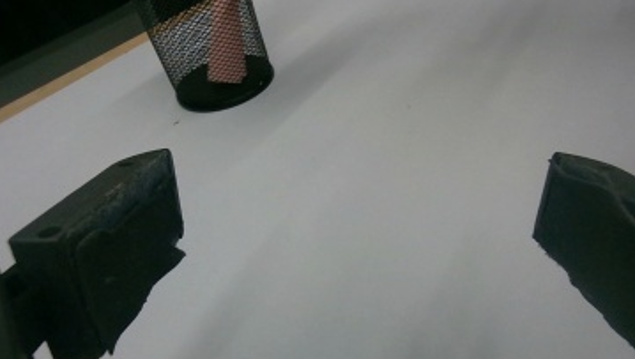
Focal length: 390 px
From this vantage point, how far off is the point at [602, 147]? Reply in plain English.
Looking through the camera, the point at [602, 147] is about 19.5 cm away.
please estimate depth for the cup located at [204, 41]
Reply in plain English.
Measured from the camera, the cup located at [204, 41] is 27.1 cm away.
Which is further into the scene, the point at [266, 126] or the point at [122, 174]? Reply in plain English.
Of the point at [266, 126] and the point at [122, 174], the one sitting further away is the point at [266, 126].
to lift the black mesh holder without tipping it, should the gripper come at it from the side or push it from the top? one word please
side
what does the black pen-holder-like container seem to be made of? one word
metal
Say which is nearer to the lens: the point at [315, 129] or the point at [153, 161]. Reply in plain English.
Between the point at [315, 129] and the point at [153, 161], the one closer to the camera is the point at [153, 161].
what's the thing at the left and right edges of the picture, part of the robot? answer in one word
gripper
